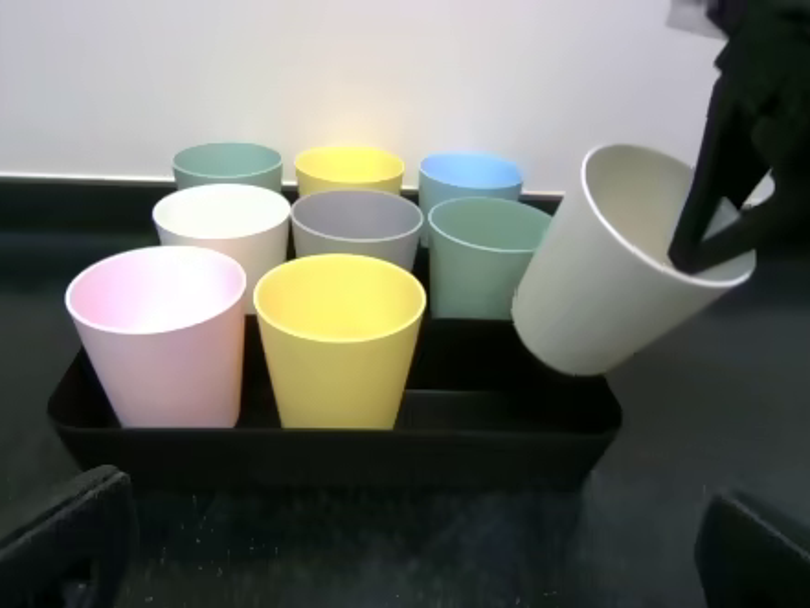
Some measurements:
(1) Tell me the sideways offset of the black tray seen at (335, 447) relative to the end effector. (in centimetres) Tell me briefly.
Solution: 3.2 cm to the left, more or less.
(2) Move the end effector until it points at the cream cup seen at (619, 258) — how far in each direction, sideways and vertical? (in centimetres) Answer in a sentence.
Solution: Move 7.5 cm to the right and 0.4 cm up to align with the cream cup seen at (619, 258).
(3) if the hand moves 7 cm straight ahead, does it still fall short of the cream cup seen at (619, 258)
True or false?
Solution: true
